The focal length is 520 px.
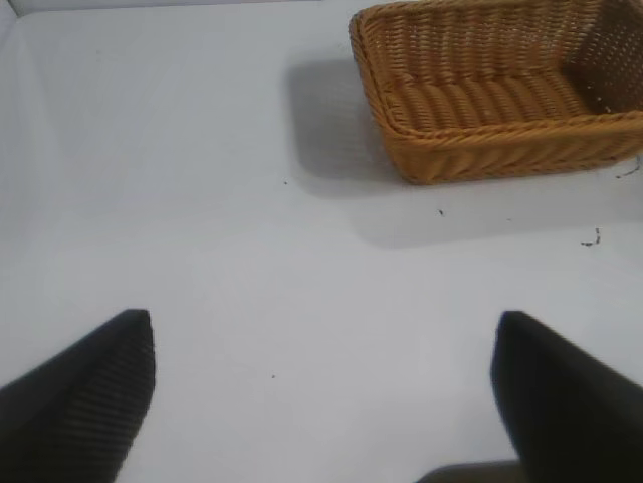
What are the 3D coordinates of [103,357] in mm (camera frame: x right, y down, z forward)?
(-42, 24, 97)

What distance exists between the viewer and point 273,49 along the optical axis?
55.5cm

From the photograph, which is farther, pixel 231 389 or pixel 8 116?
pixel 8 116

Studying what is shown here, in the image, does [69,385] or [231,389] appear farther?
[231,389]

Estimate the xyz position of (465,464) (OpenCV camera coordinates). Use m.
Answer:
(0.081, 0.138, 0.306)

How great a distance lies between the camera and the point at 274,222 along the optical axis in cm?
41.4

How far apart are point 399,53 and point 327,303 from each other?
25.6 centimetres

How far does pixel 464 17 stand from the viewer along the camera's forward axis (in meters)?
0.476

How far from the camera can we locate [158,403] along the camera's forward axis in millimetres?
327

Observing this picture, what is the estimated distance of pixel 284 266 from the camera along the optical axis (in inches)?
15.31

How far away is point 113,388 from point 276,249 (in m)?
0.297

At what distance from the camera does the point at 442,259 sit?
392mm

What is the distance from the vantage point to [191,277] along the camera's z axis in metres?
0.385

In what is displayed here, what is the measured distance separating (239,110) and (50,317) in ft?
0.801

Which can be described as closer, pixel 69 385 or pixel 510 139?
pixel 69 385

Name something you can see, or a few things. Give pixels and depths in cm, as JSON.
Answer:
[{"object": "basket", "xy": [502, 152], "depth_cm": 38.6}]

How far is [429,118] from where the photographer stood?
0.471 metres

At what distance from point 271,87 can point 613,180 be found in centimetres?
32.3
